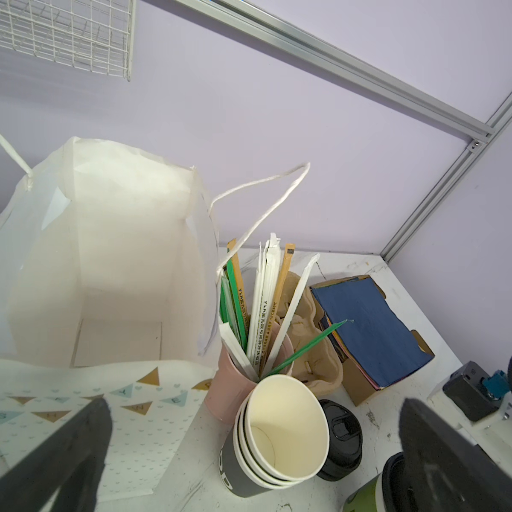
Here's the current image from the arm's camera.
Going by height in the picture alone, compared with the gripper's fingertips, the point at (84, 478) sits lower.
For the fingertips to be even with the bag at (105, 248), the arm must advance 25 cm.
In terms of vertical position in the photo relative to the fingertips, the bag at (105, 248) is further up.
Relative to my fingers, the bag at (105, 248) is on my left.
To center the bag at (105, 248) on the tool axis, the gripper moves 18 cm to the left and 6 cm down.
